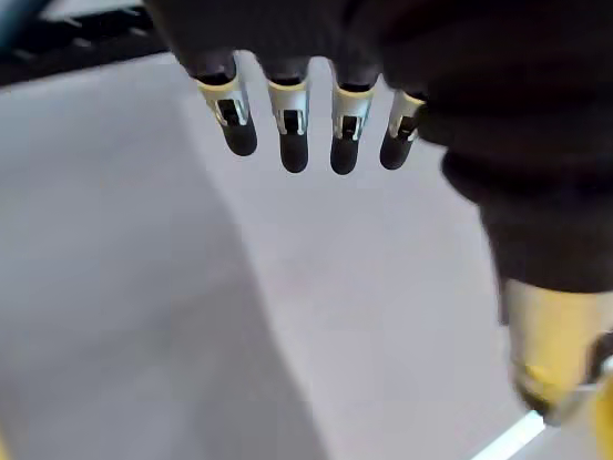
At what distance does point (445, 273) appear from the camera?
785 mm

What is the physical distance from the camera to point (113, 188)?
648 millimetres

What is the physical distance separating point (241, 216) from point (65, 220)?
0.293 metres

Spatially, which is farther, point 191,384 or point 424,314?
point 424,314

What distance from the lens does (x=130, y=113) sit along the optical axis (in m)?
0.691

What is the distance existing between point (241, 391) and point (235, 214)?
1.089 ft

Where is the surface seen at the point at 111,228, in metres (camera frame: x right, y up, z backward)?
(-0.342, 0.000, -0.629)

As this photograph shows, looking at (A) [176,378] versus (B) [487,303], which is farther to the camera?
(B) [487,303]

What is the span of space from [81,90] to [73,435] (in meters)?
0.599

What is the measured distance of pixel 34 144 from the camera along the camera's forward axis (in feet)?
2.106

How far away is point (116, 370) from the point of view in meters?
0.570

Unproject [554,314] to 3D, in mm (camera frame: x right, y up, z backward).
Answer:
(168, -57, -225)

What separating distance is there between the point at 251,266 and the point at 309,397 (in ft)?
0.899

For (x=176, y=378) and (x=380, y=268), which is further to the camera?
(x=380, y=268)

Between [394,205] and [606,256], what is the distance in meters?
0.614

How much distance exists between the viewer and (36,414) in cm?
53.1

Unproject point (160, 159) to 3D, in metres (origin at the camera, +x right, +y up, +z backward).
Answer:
(-0.274, 0.131, -0.681)

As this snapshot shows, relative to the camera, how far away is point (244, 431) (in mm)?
587

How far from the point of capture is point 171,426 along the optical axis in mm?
564

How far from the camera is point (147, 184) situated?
0.664 metres

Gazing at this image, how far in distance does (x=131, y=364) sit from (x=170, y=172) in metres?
0.349
